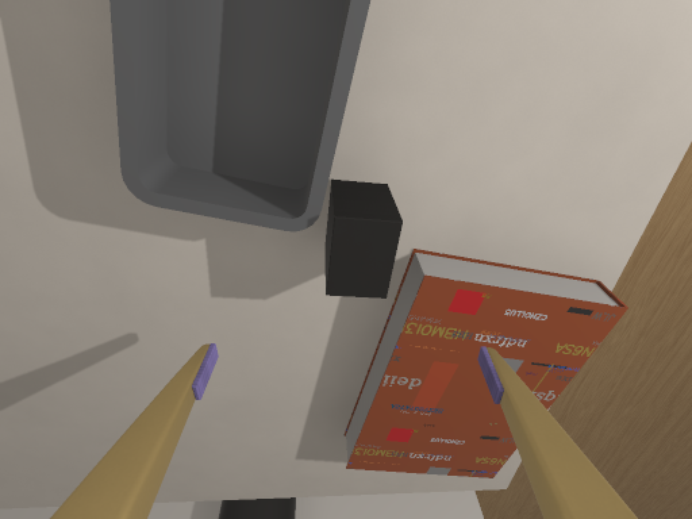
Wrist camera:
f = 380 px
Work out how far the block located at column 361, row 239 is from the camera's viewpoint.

17.2cm

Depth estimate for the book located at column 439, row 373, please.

25.0cm

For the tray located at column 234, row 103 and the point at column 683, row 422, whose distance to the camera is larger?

The point at column 683, row 422

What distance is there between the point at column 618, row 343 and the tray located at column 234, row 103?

163.9cm

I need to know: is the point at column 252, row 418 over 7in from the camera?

Yes

